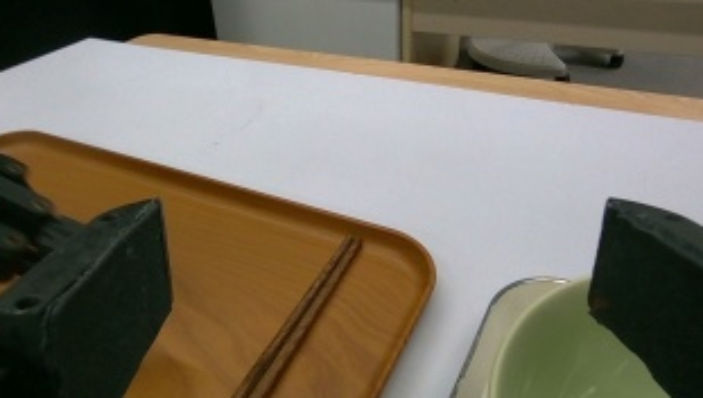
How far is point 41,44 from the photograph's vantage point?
3.784 ft

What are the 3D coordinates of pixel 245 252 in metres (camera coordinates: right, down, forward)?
(-0.059, 0.030, 0.273)

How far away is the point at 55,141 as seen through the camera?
380 millimetres

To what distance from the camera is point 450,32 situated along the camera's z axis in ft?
4.756

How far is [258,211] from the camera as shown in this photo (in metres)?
0.301

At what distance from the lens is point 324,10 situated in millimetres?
1542

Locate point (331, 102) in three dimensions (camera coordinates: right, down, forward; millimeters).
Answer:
(-18, -85, 433)

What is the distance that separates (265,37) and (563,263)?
162.3cm

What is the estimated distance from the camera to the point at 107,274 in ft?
0.232

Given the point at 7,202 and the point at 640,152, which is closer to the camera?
the point at 7,202

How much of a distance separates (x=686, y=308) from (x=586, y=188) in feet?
0.827

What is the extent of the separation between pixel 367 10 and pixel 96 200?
131.1 centimetres

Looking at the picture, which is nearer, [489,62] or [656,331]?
[656,331]

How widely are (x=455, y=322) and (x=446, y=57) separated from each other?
1778 millimetres

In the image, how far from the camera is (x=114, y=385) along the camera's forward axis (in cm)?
7.3

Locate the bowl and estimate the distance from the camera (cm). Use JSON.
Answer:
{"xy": [584, 394], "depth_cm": 16.5}

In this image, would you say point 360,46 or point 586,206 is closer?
point 586,206

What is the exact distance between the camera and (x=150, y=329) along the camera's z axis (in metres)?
0.084
